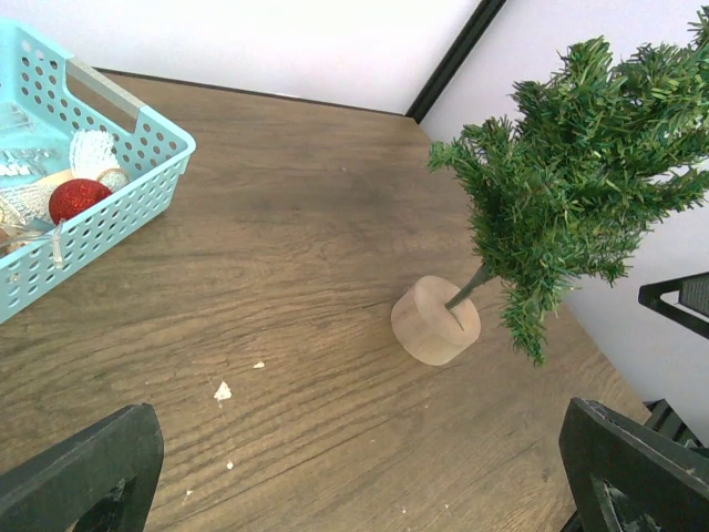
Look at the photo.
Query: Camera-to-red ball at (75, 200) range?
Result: 33.3 cm
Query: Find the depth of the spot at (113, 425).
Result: 8.0 cm
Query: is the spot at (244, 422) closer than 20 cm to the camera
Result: nope
